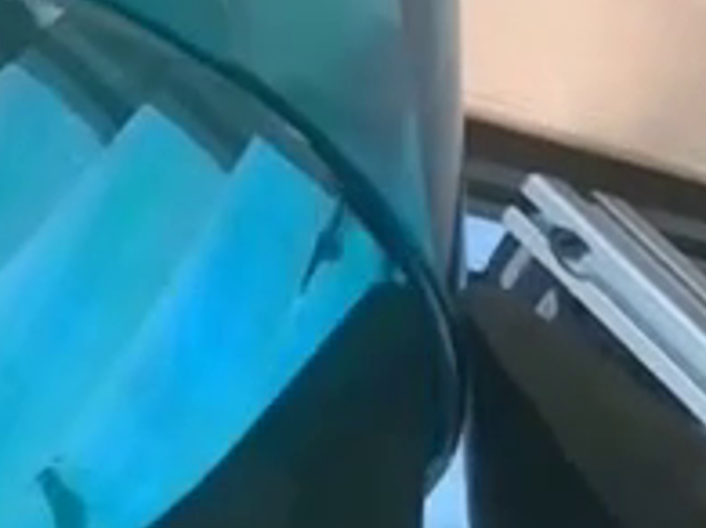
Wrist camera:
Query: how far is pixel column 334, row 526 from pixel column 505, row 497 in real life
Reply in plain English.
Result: It comes to 1.0 inches.
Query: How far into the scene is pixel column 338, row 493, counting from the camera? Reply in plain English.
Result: Somewhere near 2.6 inches.
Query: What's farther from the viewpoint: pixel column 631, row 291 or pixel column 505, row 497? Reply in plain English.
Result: Probably pixel column 631, row 291.
